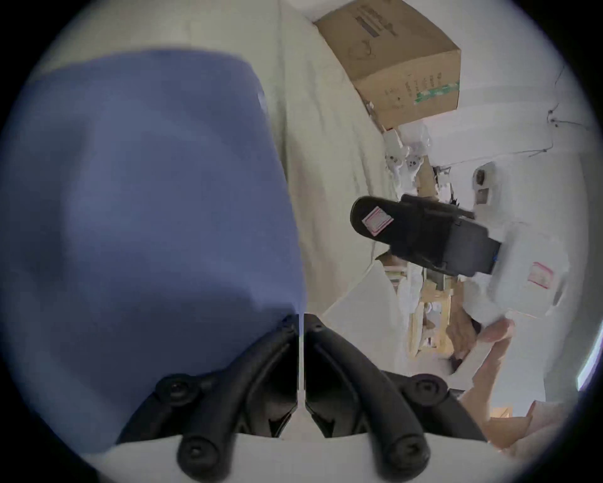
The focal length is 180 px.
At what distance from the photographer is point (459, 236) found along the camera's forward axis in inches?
3.43

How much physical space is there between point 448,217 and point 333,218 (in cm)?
12.5

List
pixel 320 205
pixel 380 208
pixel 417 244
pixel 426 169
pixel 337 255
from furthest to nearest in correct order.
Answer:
pixel 426 169 > pixel 337 255 > pixel 320 205 > pixel 380 208 > pixel 417 244

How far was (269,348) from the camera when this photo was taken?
7.1 centimetres

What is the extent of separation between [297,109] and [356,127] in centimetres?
23.1

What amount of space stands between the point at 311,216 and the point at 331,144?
0.13 metres

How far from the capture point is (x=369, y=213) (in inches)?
5.60

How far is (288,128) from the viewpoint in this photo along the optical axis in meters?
0.16

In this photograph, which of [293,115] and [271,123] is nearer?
[271,123]

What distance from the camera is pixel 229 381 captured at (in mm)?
49

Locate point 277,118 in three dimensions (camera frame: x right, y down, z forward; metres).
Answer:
(-0.024, -0.120, 0.146)

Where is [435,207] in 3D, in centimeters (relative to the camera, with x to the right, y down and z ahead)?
(9.6, -2.5, 10.5)

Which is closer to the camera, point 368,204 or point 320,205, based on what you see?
point 368,204

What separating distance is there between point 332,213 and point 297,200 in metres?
0.06

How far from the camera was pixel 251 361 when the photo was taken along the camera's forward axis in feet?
0.20

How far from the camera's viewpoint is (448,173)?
1822mm

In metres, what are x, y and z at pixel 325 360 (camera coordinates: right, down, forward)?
(0.010, 0.051, 0.067)

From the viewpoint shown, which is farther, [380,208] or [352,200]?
[352,200]

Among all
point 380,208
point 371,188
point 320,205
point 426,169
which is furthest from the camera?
point 426,169

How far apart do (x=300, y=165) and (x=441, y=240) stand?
0.14 meters

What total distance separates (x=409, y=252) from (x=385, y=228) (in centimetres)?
2.7

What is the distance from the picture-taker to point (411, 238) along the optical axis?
0.381 feet

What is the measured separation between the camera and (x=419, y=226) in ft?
0.36
